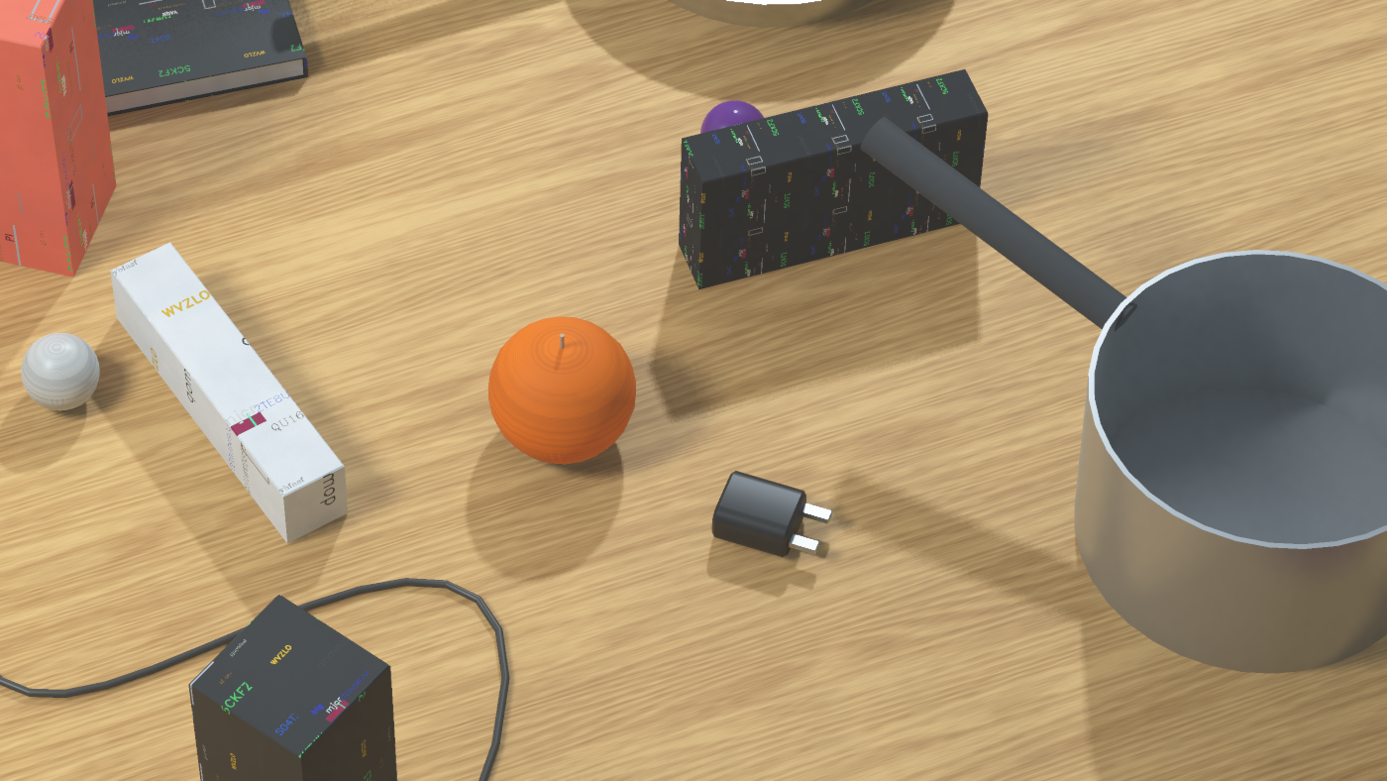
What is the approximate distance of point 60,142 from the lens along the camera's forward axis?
235.0cm

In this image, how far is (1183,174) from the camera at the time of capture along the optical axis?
2495mm

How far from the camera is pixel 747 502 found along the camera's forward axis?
7.573 ft

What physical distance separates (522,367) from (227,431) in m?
0.164

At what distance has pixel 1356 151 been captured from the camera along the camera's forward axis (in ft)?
8.232

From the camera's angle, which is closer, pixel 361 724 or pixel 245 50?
pixel 361 724

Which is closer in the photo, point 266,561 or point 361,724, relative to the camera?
point 361,724

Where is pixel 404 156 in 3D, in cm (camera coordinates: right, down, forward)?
(-16.8, -13.6, 249.1)

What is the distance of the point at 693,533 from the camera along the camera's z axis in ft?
7.629

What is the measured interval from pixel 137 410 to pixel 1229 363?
604mm

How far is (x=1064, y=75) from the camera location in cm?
254.2

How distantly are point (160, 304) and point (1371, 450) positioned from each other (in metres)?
0.671

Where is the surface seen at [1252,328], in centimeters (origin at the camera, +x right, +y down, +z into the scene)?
(30.6, -3.4, 235.3)

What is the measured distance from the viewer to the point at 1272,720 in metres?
2.257

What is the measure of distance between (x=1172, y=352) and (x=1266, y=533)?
112 mm

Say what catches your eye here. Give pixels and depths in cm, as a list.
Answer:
- plug (765, 515): 230.3 cm

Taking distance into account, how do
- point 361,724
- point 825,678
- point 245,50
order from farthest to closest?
point 245,50
point 825,678
point 361,724

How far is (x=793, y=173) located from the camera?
7.811 feet
